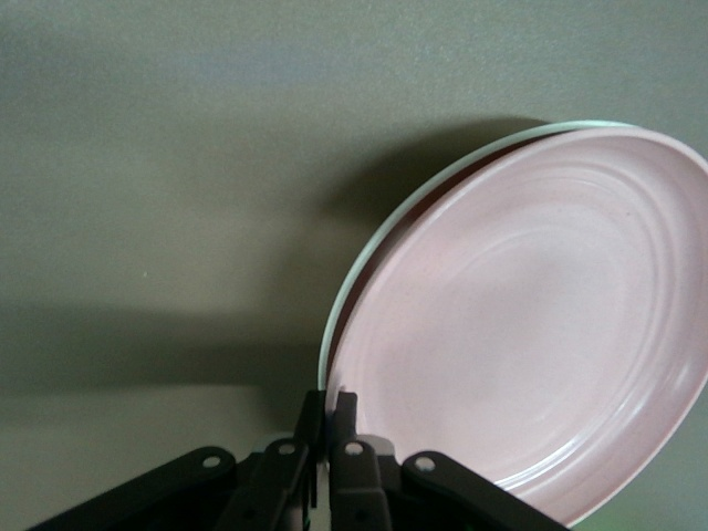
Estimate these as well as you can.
Measured from the camera, is pixel 290,480 farther than the pale pink plate near 531,342?
No.

How far back from the lens is pixel 21,309?
Its depth is about 5.8 inches.

How far does pixel 301,232 lie from the point of view of this shot?
The camera is 6.3 inches from pixel 301,232.

Give me the depth of pixel 198,419.
The camera is 7.2 inches from pixel 198,419.

Does pixel 434,262 appear deeper in the image than pixel 232,513?
Yes.

